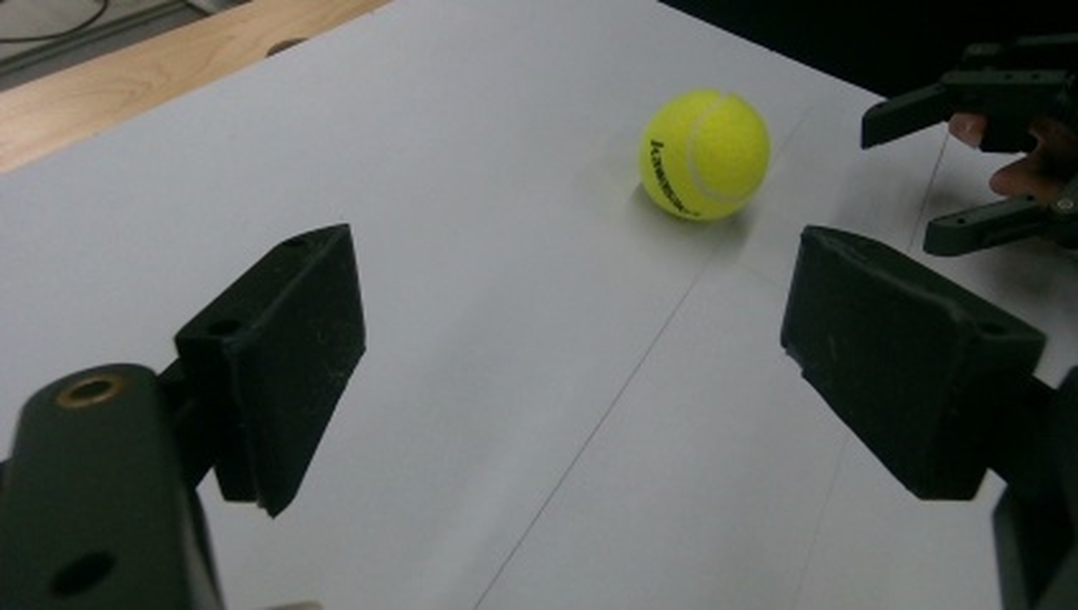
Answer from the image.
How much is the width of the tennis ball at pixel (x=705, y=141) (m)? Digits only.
0.064

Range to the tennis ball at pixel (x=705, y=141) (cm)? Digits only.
26.4

